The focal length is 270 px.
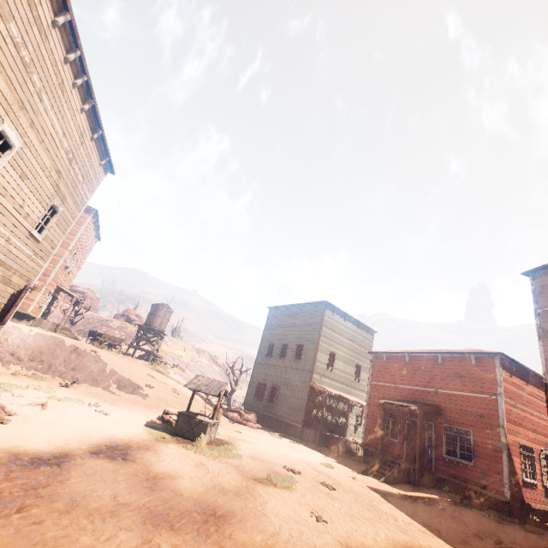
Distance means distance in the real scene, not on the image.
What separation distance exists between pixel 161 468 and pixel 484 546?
936 cm

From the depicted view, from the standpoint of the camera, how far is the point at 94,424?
9.28 meters

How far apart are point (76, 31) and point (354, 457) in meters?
25.8

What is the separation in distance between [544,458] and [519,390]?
10.7ft

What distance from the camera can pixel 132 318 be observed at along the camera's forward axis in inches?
1993

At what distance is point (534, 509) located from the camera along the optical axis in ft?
40.8

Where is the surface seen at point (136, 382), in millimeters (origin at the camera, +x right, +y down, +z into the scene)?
(-9083, 7159, 18109)

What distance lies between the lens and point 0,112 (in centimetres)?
764

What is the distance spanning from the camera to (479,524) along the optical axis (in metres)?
9.33

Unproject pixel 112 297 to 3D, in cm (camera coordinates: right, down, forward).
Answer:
(-4510, 658, 7656)

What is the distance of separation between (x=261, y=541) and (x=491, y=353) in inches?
577

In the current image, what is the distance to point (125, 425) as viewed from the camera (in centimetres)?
1022

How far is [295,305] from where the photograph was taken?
27516mm

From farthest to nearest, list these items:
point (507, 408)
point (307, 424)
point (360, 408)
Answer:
point (360, 408) → point (307, 424) → point (507, 408)

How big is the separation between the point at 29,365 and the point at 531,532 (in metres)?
23.9

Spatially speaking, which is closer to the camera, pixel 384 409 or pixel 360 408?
pixel 384 409

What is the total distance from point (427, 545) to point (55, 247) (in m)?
17.2

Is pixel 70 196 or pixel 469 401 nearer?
pixel 70 196

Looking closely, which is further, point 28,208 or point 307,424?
point 307,424

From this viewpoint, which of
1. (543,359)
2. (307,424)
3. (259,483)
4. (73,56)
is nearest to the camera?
(259,483)

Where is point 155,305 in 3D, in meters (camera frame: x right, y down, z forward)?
(-13.88, 3.66, 32.06)

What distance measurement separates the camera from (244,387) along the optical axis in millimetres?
52438

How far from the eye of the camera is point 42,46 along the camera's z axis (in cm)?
812
